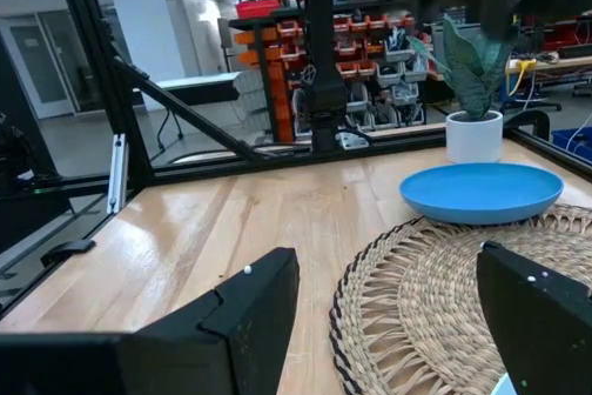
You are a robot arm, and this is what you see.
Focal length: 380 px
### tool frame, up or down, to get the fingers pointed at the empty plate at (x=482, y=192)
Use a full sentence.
In the tool frame, the vertical direction toward the empty plate at (x=482, y=192) is down.

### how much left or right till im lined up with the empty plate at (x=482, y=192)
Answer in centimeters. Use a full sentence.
To be in line with the empty plate at (x=482, y=192), the fingertips should slide 16.5 centimeters right.

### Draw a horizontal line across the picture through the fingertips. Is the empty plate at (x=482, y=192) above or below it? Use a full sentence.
The empty plate at (x=482, y=192) appears above the fingertips in the picture.

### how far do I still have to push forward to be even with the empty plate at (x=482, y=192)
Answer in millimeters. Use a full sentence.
The gripper's remaining advance to be level with the empty plate at (x=482, y=192) is 384 millimeters.

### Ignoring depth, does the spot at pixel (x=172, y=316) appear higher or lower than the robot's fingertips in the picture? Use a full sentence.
The spot at pixel (x=172, y=316) is lower in the picture.

